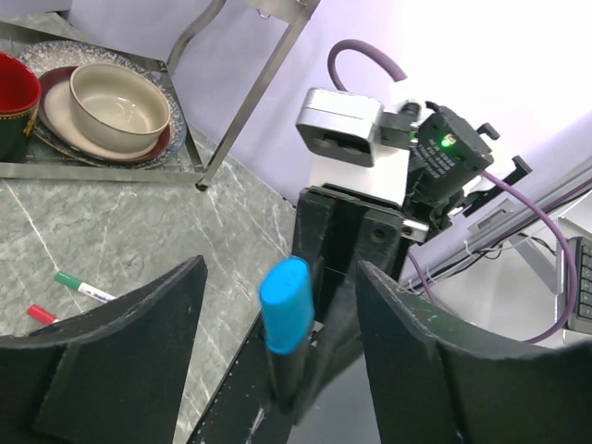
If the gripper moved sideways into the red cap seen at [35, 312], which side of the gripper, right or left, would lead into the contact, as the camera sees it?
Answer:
Left.
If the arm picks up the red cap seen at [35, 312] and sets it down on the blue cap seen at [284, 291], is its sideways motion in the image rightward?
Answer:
Yes.
